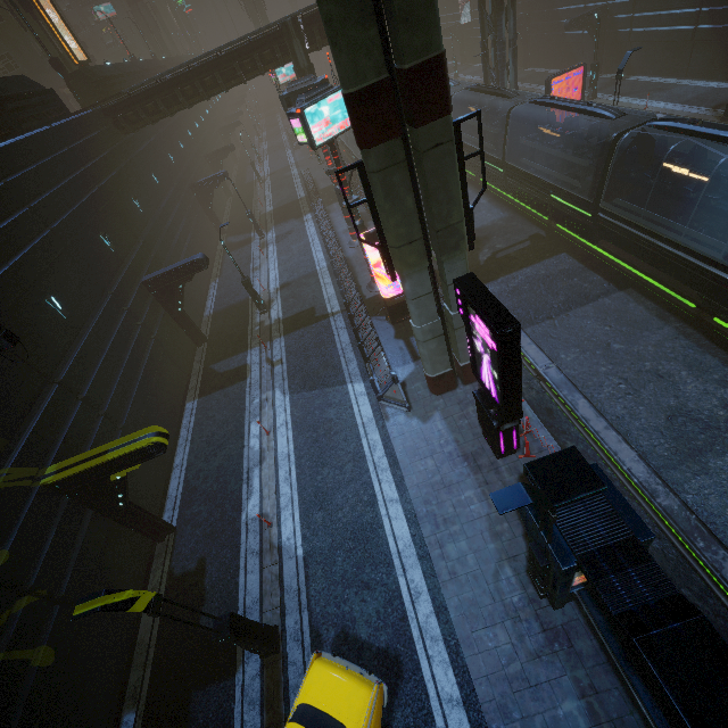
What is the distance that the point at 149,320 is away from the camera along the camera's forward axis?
18.8m

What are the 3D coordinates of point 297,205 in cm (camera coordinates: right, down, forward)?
(-641, -1529, 3506)

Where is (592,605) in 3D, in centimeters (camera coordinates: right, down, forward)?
(507, 537, 809)

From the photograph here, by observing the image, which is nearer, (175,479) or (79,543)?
(79,543)

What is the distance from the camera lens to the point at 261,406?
1716 cm

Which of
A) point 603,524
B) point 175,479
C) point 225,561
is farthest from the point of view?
point 175,479

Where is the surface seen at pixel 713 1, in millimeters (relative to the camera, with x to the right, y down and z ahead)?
(22942, -23763, 23875)

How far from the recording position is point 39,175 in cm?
1507

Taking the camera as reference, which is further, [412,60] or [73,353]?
[73,353]

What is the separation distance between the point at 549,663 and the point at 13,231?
67.7ft

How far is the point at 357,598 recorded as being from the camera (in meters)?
10.4

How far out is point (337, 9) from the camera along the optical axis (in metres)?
6.64

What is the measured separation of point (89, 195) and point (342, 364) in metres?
15.0

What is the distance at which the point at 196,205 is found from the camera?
107ft

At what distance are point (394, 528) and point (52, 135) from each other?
22.7 meters

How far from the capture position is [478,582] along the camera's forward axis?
9734 mm

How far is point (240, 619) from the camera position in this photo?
9.00 meters

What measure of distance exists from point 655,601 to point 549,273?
1635 centimetres

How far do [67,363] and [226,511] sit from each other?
779 cm

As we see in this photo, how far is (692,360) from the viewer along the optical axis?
43.7 ft

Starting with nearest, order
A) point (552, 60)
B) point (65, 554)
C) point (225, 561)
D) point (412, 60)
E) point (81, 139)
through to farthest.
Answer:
1. point (412, 60)
2. point (65, 554)
3. point (225, 561)
4. point (81, 139)
5. point (552, 60)

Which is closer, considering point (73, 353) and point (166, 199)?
point (73, 353)

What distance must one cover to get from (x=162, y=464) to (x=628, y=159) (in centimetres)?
2297
